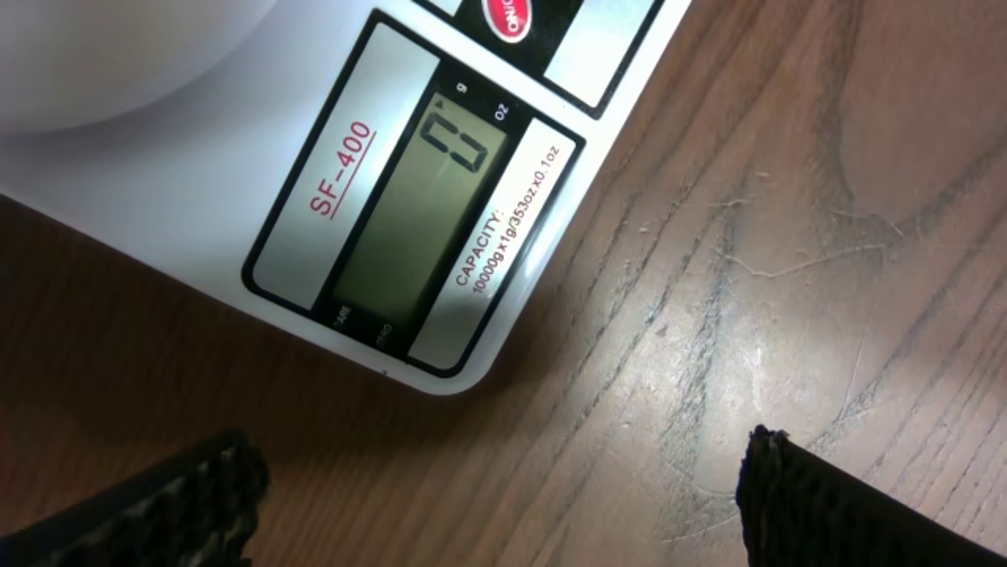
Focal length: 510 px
Input: The camera defines the axes x right, y forward, z up. What's the position of the display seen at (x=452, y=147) relative to it in centimetres?
Output: [-1.3, 11.9, 3.2]
